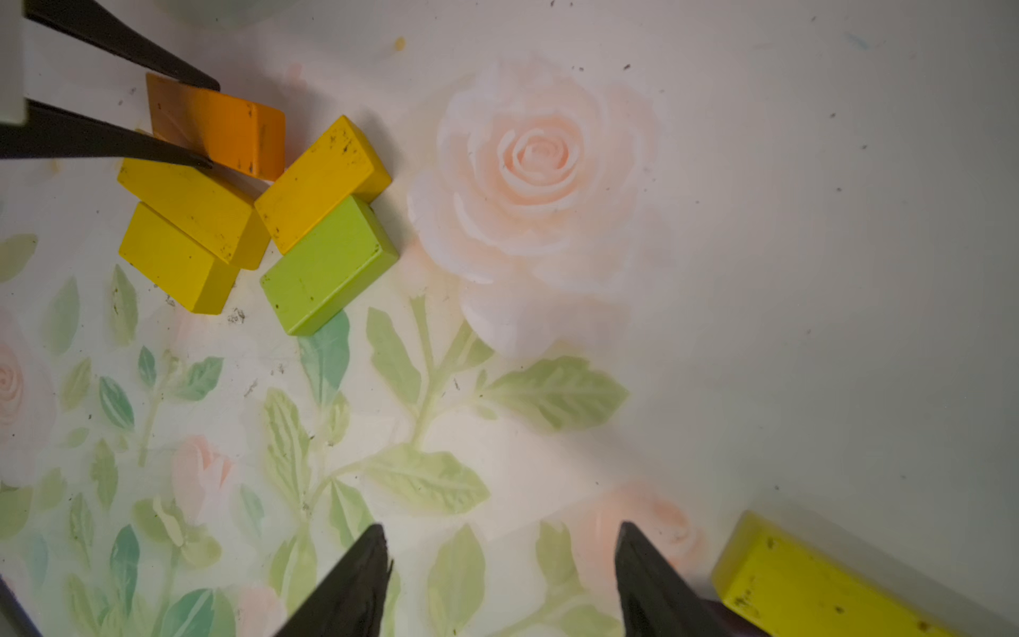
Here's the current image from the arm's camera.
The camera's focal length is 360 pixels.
The estimate for the length of the green block at column 345, row 253 is 0.065 meters.
